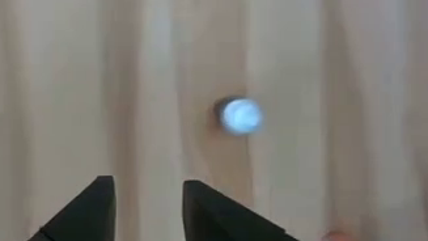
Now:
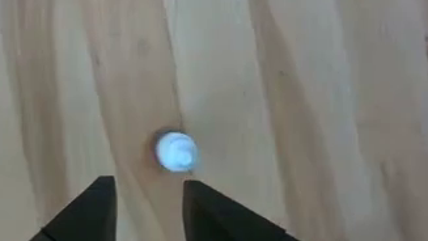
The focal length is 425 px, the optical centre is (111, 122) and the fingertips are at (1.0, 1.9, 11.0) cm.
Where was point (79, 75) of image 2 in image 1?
[159, 44]
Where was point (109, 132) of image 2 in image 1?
[179, 96]
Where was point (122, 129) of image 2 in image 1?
[191, 94]
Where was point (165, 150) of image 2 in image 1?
[231, 114]
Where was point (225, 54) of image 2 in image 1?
[293, 38]
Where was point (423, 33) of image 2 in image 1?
out of view
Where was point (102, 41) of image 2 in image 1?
[184, 15]
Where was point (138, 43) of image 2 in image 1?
[215, 20]
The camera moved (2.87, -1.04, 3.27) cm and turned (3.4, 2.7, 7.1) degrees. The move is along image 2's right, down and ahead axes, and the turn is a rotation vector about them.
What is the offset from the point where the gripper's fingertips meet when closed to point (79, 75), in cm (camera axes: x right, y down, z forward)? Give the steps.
Match in image 1: (159, 44)
Lens distortion: small
Without the rotation = (159, 44) rotated by (-3.4, -2.7, -7.1) degrees = (130, 66)
Disparity in x = 130 - 79 = 51 px
Pixels from centre = 130 - 111 = 19 px
Depth = (focal length × move right - pixels from centre × move ahead) / disparity = (425 × 2.87 - 19 × 3.27) / 51 = (1219.75 - 62.13) / 51 = 1157.62 / 51 = 22.7 cm
Right of the camera = (x - centre x) × depth / focal length = (79 - 111) × 22.7 / 425 = -1.7 cm
Down from the camera = (y - centre y) × depth / focal length = (75 - 122) × 22.7 / 425 = -2.5 cm
From the fingertips = (right, down, depth) - fingertips = (-1.7, -2.5, 22.7) - (1.0, 1.9, 11.0) = (-2.7, -4.4, 11.7) cm
Would the fingertips close on that exact spot? no
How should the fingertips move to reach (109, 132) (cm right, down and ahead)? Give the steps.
Match in image 1: (179, 96)
Lens distortion: small
Without the rotation = (179, 96) rotated by (-3.4, -2.7, -7.1) degrees = (156, 114)
Disparity in x = 156 - 109 = 47 px
Pixels from centre = 156 - 111 = 45 px
Depth = (focal length × move right - pixels from centre × move ahead) / disparity = (425 × 2.87 - 45 × 3.27) / 47 = (1219.75 - 147.15) / 47 = 1072.6 / 47 = 22.8 cm
Right of the camera = (x - centre x) × depth / focal length = (109 - 111) × 22.8 / 425 = -0.1 cm
Down from the camera = (y - centre y) × depth / focal length = (132 - 122) × 22.8 / 425 = 0.5 cm
From the fingertips = (right, down, depth) - fingertips = (-0.1, 0.5, 22.8) - (1.0, 1.9, 11.0) = (-1.1, -1.4, 11.8) cm
Would the fingertips close on that exact spot? no
